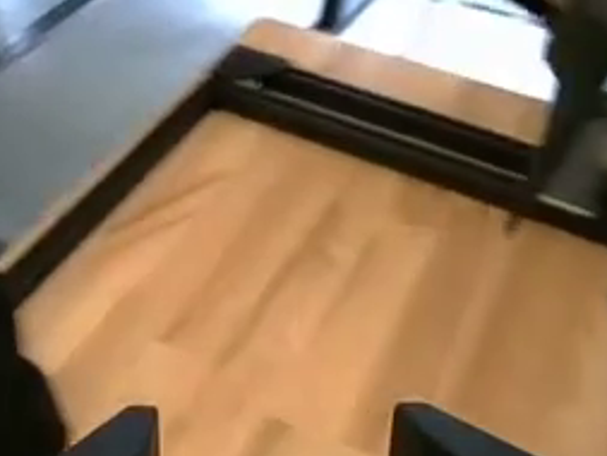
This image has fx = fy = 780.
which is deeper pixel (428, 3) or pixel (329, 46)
Pixel (428, 3) sits farther back.
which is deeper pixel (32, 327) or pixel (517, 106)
Pixel (517, 106) sits farther back.
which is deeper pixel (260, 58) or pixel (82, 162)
Pixel (82, 162) sits farther back.
